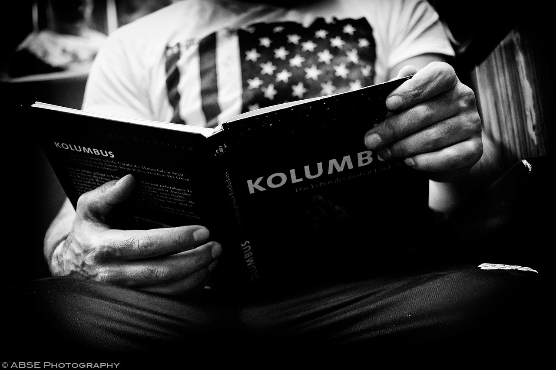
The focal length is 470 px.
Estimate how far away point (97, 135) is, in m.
0.461
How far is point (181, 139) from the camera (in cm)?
42.6
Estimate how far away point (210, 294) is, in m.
0.587
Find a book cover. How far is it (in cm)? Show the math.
Position in the image: (257, 186)
Edges: (43, 147), (426, 214)
Apparent size = sqrt((426 - 43)^2 + (214 - 147)^2) = 389 px
Actual size: about 40.0 cm
Distance from the camera = focal length * actual size / apparent size = 470 * 40.0 / 389 = 48.3 cm
